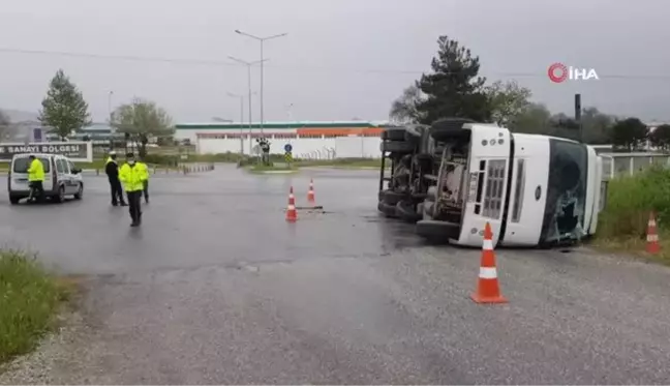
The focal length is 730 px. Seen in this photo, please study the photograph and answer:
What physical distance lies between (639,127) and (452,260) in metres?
37.4

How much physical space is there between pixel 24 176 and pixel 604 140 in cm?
2614

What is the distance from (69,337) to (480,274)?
4334mm

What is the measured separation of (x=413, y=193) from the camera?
1678cm

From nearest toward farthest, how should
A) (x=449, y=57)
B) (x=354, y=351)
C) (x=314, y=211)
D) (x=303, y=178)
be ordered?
1. (x=354, y=351)
2. (x=314, y=211)
3. (x=303, y=178)
4. (x=449, y=57)

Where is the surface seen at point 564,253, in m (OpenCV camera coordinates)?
(3.82, 1.00, 12.16)

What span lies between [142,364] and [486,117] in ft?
201

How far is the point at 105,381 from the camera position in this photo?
5328mm

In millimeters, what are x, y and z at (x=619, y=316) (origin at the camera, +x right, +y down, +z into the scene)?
(2862, 1236, 7336)

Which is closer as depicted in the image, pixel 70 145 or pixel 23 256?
pixel 23 256

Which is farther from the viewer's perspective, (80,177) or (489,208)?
(80,177)

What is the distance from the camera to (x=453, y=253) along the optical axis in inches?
469

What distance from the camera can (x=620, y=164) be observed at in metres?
25.8

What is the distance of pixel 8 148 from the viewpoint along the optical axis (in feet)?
218

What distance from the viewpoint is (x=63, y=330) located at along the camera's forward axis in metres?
6.87

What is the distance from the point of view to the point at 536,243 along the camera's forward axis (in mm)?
12461

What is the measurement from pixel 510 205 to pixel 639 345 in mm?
5987

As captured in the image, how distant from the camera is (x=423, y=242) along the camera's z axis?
44.0ft

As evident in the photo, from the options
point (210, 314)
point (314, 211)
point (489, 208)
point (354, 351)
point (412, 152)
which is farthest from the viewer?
point (314, 211)

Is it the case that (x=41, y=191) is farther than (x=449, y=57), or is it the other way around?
(x=449, y=57)

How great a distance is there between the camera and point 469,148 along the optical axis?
1223cm

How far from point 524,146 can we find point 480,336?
629 centimetres

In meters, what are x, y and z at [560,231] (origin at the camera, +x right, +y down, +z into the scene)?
(3.91, 0.66, 12.62)
